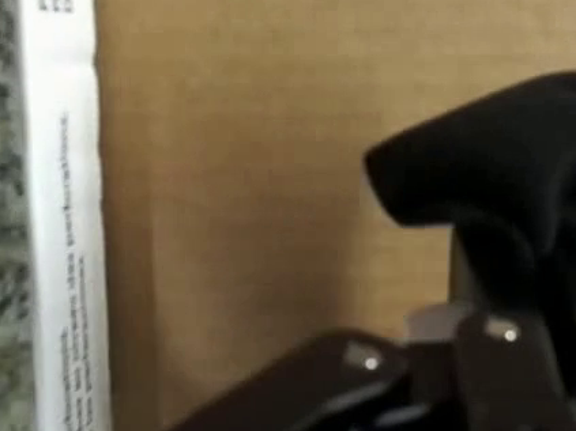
Checking the surface at (91, 380) against the surface at (439, 313), the one with less depth is the surface at (439, 313).
Measured from the camera, the surface at (230, 280) is 244 millimeters away.
The estimated distance from the surface at (230, 280) to the surface at (91, 380) is 43 millimeters.
Measured from the camera, the surface at (437, 261) is 239 millimeters away.
The surface at (379, 50) sits 231 millimeters from the camera.
The distance between the lens and the surface at (323, 102) is 234 millimeters.
The surface at (298, 8) has a depth from the camera of 231 millimeters.
